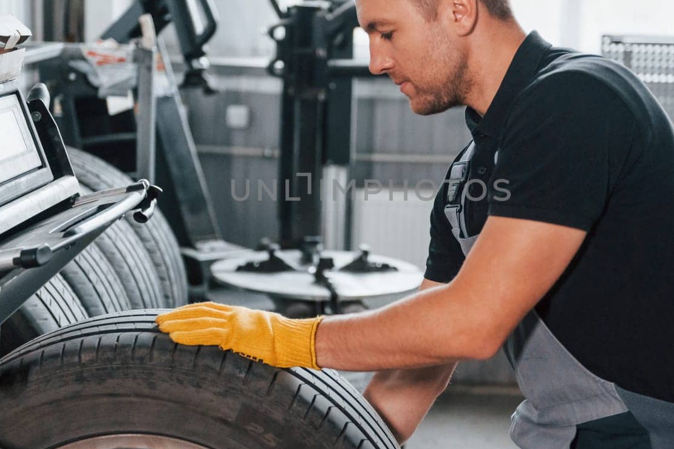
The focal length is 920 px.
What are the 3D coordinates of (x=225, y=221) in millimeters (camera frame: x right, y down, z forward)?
(-476, -12, 3953)

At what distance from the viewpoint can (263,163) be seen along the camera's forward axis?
3.87 m

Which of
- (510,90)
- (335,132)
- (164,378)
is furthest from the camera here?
(335,132)

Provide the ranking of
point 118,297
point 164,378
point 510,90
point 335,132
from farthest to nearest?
point 335,132
point 118,297
point 510,90
point 164,378

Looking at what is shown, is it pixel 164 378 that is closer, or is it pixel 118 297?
pixel 164 378

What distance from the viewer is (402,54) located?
1.23m

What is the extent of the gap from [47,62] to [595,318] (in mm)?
2176

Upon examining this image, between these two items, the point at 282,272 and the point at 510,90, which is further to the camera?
the point at 282,272

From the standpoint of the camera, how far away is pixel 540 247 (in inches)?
40.6

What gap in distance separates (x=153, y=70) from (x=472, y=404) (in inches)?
66.6

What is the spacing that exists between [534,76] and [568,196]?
0.84 ft

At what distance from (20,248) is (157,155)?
2.32 m

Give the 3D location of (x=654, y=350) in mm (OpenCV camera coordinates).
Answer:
(399, 158, 1148)

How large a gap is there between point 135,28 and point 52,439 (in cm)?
236

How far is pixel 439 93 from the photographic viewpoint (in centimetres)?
126

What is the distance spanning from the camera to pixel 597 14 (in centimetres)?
370

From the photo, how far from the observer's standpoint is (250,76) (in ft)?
12.5

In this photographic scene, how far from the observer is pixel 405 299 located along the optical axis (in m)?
1.12

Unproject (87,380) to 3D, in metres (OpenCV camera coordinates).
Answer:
(-0.27, 0.17, 1.02)

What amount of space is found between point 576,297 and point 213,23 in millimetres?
2164

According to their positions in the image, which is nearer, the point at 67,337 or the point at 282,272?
the point at 67,337

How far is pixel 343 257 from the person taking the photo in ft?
9.45

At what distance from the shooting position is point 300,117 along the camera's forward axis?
118 inches
